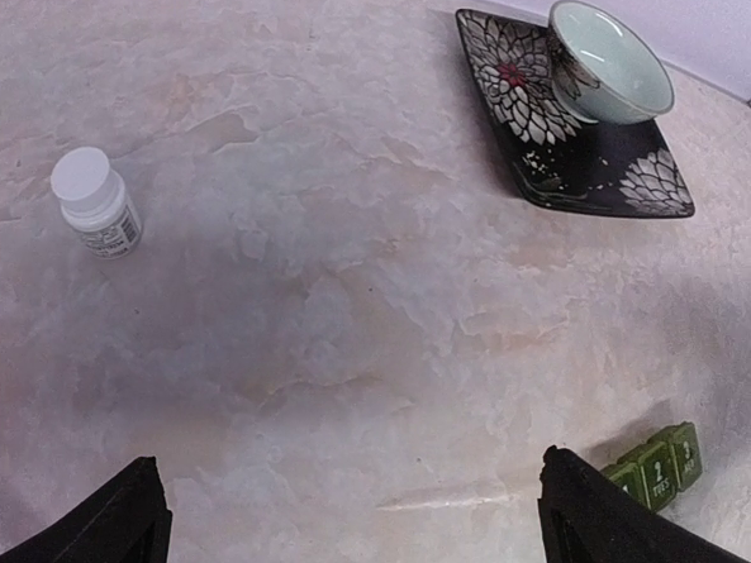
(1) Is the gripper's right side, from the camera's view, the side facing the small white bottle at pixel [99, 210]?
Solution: No
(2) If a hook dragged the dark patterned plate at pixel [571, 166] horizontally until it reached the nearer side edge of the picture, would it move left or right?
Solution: Right
